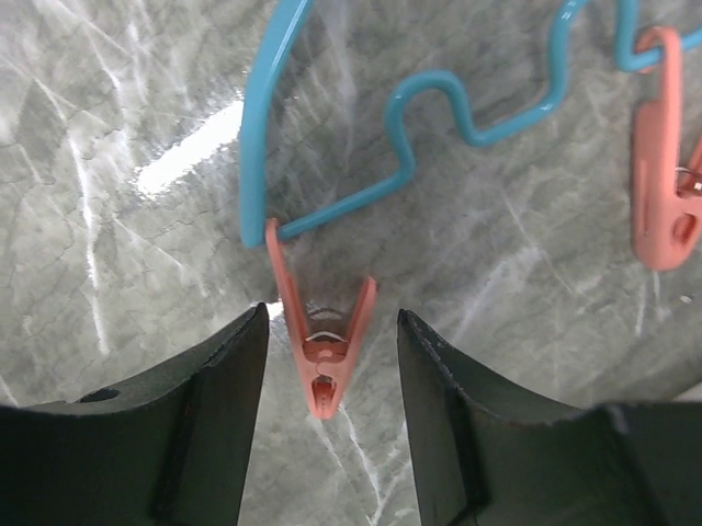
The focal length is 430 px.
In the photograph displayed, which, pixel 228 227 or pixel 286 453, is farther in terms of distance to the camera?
pixel 286 453

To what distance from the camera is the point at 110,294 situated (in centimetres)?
15.6

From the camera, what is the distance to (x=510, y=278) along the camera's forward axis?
16.2 centimetres

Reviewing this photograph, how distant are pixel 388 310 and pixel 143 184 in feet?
0.318

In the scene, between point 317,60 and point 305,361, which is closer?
point 317,60

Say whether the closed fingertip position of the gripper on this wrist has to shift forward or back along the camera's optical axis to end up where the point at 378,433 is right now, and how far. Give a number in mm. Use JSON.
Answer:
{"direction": "forward", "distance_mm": 39}

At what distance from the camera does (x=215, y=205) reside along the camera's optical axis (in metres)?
0.145

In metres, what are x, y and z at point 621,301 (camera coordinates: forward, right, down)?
(0.168, 0.108, 0.014)

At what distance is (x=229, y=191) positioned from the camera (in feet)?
0.471

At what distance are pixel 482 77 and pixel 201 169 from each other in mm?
94

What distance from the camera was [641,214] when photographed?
14.8cm

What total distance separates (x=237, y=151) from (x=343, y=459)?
0.461 ft

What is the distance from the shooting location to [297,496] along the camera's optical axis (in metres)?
0.202

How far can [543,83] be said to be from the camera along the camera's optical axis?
0.135 m

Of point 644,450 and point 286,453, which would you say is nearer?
point 644,450

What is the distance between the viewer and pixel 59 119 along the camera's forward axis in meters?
0.132

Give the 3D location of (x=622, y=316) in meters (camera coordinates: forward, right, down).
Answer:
(0.171, 0.110, 0.020)

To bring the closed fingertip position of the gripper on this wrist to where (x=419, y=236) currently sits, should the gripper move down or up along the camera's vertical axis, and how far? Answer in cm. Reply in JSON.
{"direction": "up", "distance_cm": 2.8}

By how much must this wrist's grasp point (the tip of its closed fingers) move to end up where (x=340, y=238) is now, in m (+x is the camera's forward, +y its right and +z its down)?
(0.003, 0.003, -0.027)

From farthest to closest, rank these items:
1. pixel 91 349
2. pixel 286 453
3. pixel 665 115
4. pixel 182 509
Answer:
pixel 286 453 → pixel 91 349 → pixel 665 115 → pixel 182 509

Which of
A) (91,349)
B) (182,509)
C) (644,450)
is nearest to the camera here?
(644,450)

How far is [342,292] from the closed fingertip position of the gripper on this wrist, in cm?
1.4

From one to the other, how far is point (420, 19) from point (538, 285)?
0.336 ft

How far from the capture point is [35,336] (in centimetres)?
16.1

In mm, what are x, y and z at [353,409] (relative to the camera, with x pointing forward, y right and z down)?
(183, 2, 61)

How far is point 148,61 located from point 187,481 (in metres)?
0.116

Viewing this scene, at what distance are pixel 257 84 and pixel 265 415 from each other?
131 mm
